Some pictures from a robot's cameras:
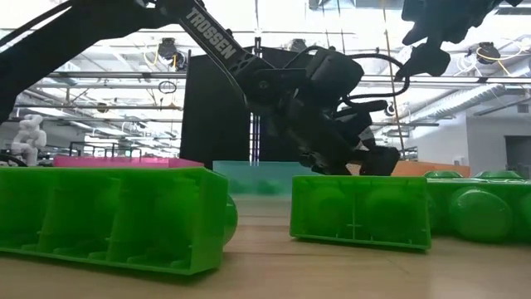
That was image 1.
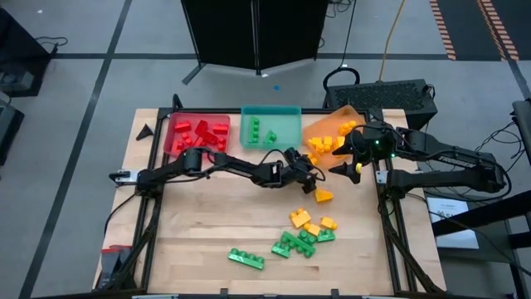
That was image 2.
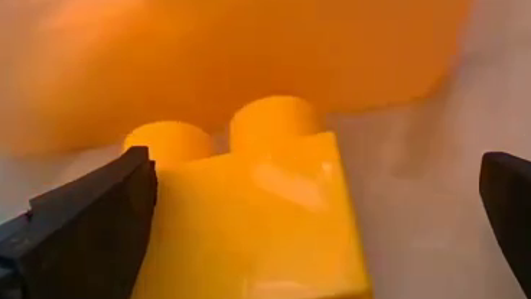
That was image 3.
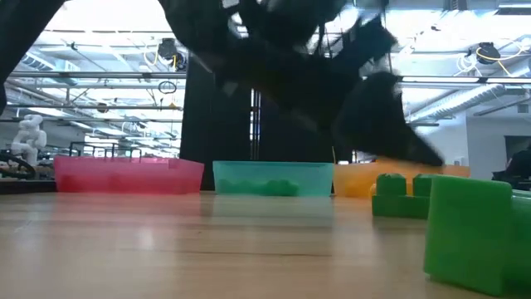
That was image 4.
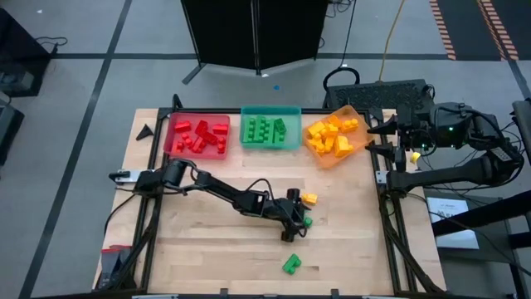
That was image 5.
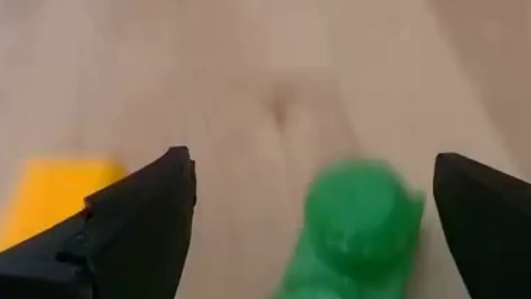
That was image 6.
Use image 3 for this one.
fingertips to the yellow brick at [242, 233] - 2 centimetres
